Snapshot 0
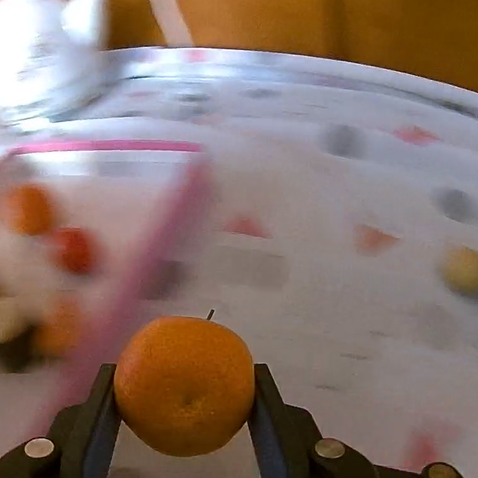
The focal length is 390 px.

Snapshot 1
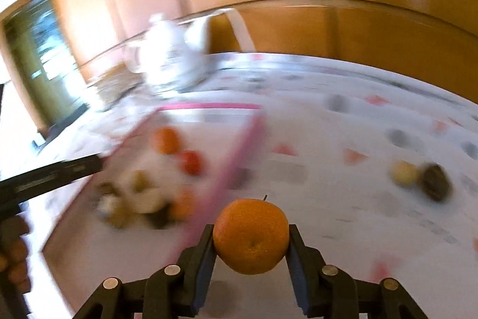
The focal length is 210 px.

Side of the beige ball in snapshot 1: right.
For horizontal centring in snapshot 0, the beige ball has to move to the left.
